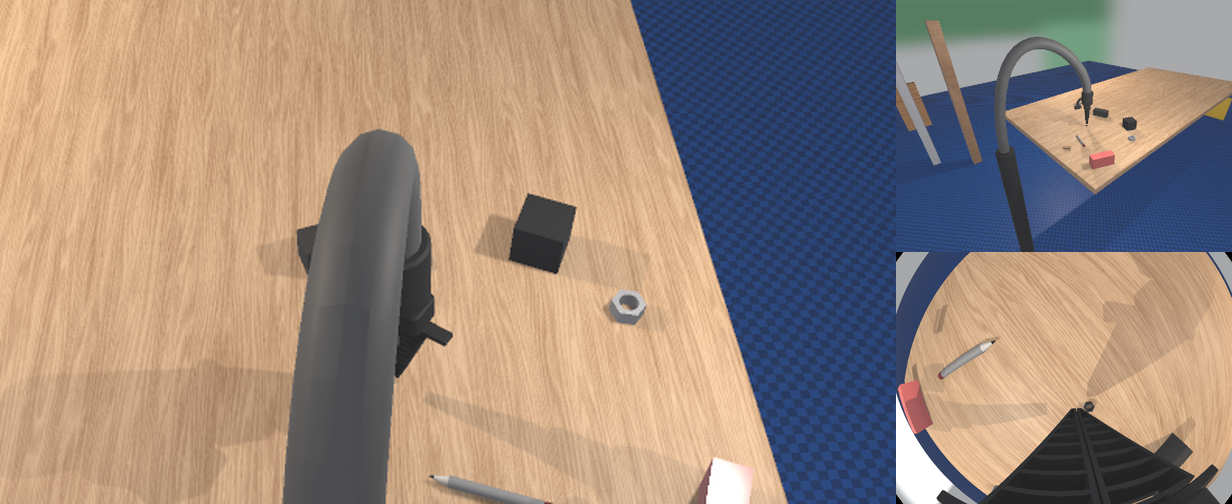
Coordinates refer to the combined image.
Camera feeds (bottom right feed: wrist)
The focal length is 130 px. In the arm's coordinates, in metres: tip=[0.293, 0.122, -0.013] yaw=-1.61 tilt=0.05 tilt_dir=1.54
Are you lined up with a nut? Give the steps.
Nut: at (1090, 408)
Going straight down, the gripper lands at: (1075, 404)
Gap right in the picture: about 0.016 m
Gap up in the picture: about -0.004 m
Picture right, in the arm's axes = (cos(yaw), sin(yaw)) = (cos(-1.61), sin(-1.61)) = (-0.039, -0.999)
Picture up, in the arm's axes = (-sin(yaw), cos(yaw)) = (0.999, -0.039)
Move = gap right * picture right + gap up * picture up = 0.016 * (-0.039, -0.999) + (-0.004) * (0.999, -0.039) = (-0.005, -0.016) m
Target = tip + move = (0.293, 0.122) + (-0.005, -0.016) = (0.288, 0.106) m
Length of the move = sqrt((-0.005)^2 + (-0.016)^2) = 0.017 m
Lined up (within 0.02 m)? 0.017 < 0.02, so yes
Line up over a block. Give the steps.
Block: at (939, 320)
Going straight down, the gripper lands at: (1075, 404)
Gap right in the picture: about -0.195 m
Gap up in the picture: about 0.118 m
Picture right, in the arm's axes = (cos(yaw), sin(yaw)) = (cos(-1.61), sin(-1.61)) = (-0.039, -0.999)
Picture up, in the arm's axes = (-sin(yaw), cos(yaw)) = (0.999, -0.039)
Move = gap right * picture right + gap up * picture up = -0.195 * (-0.039, -0.999) + 0.118 * (0.999, -0.039) = (0.125, 0.190) m
Target = tip + move = (0.293, 0.122) + (0.125, 0.190) = (0.418, 0.312) m
Length of the move = sqrt(0.125^2 + 0.190^2) = 0.227 m
Lined up already (within 0.02 m)? 0.227 >= 0.02, so no
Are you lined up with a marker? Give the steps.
Marker: at (964, 358)
Going straight down, the gripper lands at: (1075, 404)
Gap right in the picture: about -0.125 m
Gap up in the picture: about 0.054 m
Picture right, in the arm's axes = (cos(yaw), sin(yaw)) = (cos(-1.61), sin(-1.61)) = (-0.039, -0.999)
Picture up, in the arm's axes = (-sin(yaw), cos(yaw)) = (0.999, -0.039)
Move = gap right * picture right + gap up * picture up = -0.125 * (-0.039, -0.999) + 0.054 * (0.999, -0.039) = (0.059, 0.123) m
Target = tip + move = (0.293, 0.122) + (0.059, 0.123) = (0.352, 0.245) m
Length of the move = sqrt(0.059^2 + 0.123^2) = 0.136 m
Lined up (within 0.02 m)? 0.136 >= 0.02, so no
